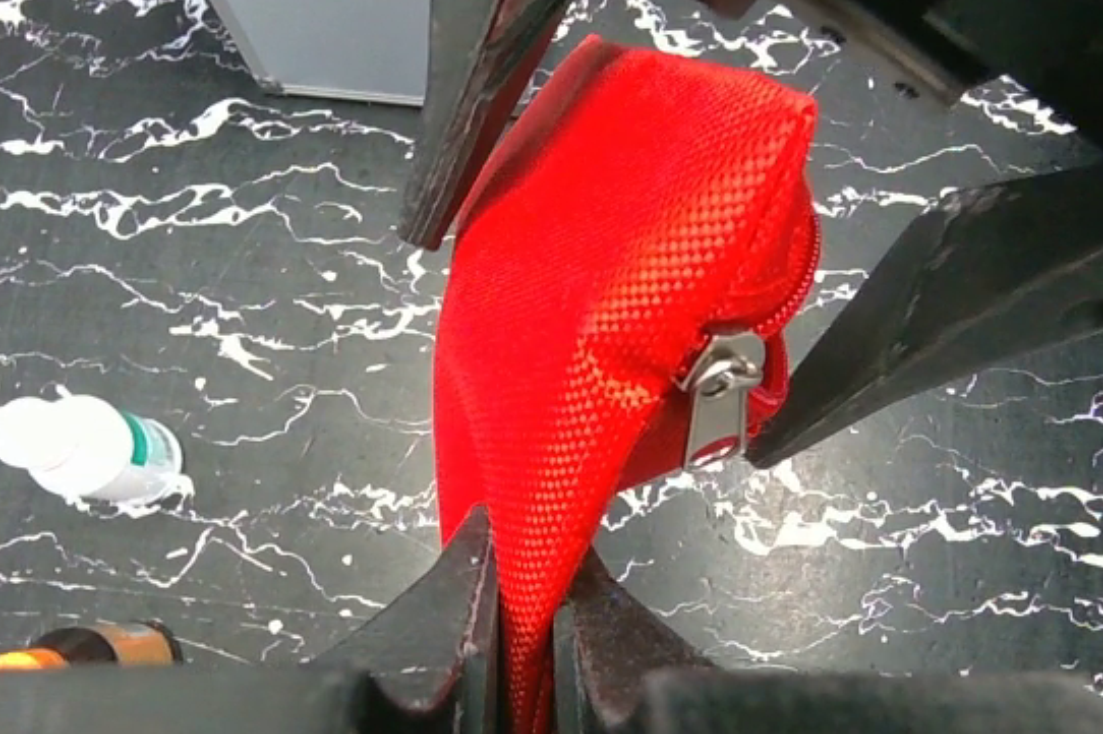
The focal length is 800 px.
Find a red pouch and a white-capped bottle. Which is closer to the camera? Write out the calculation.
Red pouch: pixel (637, 222), depth: about 8.5 cm
White-capped bottle: pixel (86, 450), depth: about 34.3 cm
Depths: 8.5 < 34.3
Answer: red pouch
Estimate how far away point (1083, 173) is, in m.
0.129
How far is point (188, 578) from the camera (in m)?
0.409
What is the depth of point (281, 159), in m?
0.454
